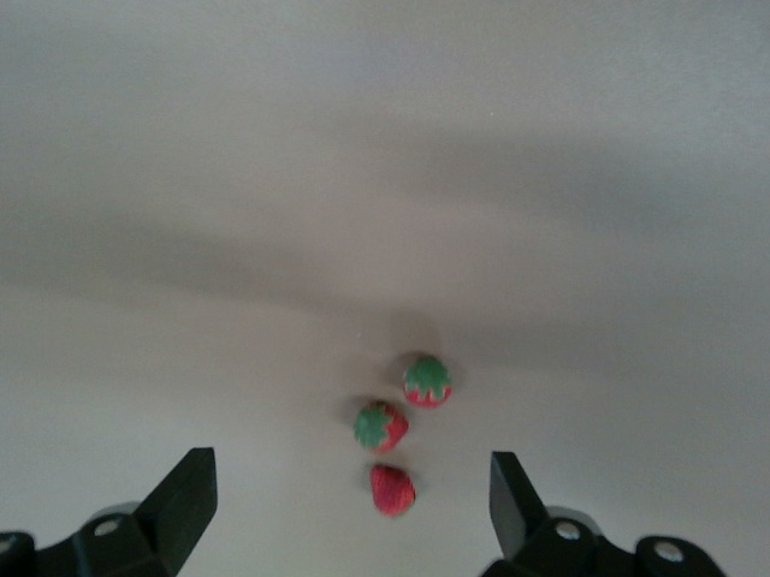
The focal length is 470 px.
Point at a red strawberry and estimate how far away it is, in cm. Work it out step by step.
Position in the image: (380, 426)
Edges: (362, 409), (397, 444)
Size in pixels = √((397 - 362)² + (444 - 409)²) = 49 px
True size ≈ 3.3 cm
Depth = focal length × true size / size in pixels = 470 × 3.3 / 49 = 31.7 cm
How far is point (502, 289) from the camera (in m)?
0.284
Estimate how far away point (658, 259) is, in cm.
27.2
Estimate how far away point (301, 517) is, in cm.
37.8
